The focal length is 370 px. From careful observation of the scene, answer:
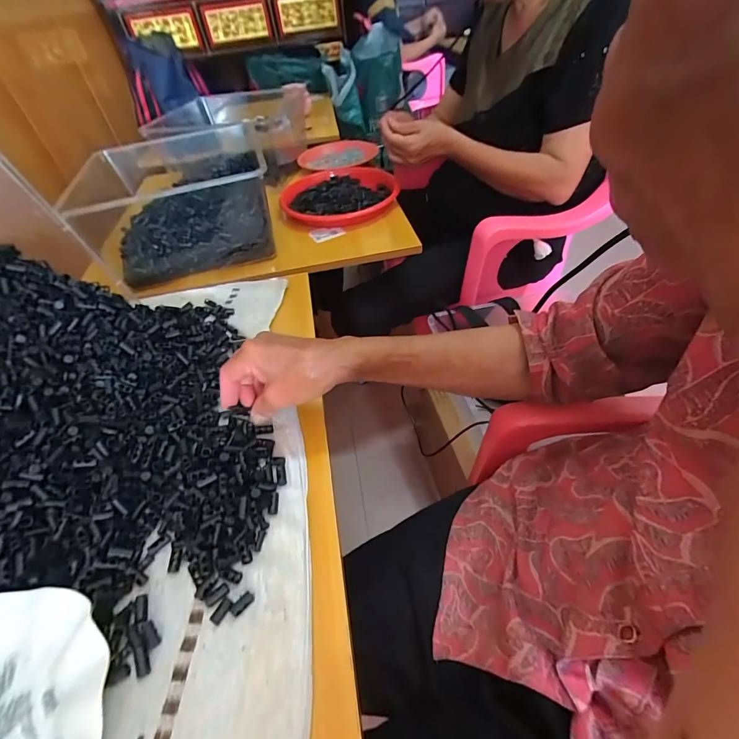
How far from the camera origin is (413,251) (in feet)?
2.08

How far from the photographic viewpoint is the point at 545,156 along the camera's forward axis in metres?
0.67

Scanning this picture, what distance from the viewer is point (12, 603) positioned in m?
0.29

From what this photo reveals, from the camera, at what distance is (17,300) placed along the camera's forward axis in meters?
0.42

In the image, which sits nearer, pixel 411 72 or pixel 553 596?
pixel 553 596

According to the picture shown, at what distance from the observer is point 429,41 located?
81.07 inches

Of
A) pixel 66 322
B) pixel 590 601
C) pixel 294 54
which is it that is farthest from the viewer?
pixel 294 54

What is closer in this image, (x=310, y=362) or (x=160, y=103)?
(x=310, y=362)

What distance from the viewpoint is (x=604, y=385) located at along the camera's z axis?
0.34 m

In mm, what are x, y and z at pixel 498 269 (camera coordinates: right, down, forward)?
(256, -198, 741)

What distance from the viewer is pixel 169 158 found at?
0.90m

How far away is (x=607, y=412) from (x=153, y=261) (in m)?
0.65

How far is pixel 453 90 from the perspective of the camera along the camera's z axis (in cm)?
86.7

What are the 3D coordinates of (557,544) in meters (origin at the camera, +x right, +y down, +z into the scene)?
(0.161, 0.150, 0.318)

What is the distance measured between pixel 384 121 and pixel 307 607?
2.516 feet

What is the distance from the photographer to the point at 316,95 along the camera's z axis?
154.7 centimetres

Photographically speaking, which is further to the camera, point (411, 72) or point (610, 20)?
point (411, 72)

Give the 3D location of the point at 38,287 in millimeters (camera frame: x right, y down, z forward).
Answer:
(-391, -97, 439)

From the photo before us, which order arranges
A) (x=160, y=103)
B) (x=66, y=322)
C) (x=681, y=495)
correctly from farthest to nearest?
(x=160, y=103)
(x=66, y=322)
(x=681, y=495)

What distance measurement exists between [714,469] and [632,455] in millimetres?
88

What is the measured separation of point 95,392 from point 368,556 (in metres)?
0.34

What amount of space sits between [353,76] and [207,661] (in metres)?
1.82

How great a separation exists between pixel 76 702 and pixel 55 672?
0.102ft
